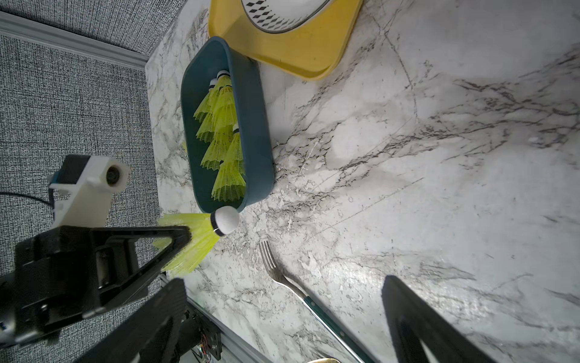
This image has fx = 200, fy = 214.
(1) If the robot picked up the yellow tray located at column 304, row 50, would it need to carry it left or right to reach the teal storage box located at column 214, row 58?
Solution: left
(2) Determine whether a 10 centimeters forward translation of the gripper leaves the fingertips short of the point level with the yellow tray located at column 304, row 50.
Solution: yes
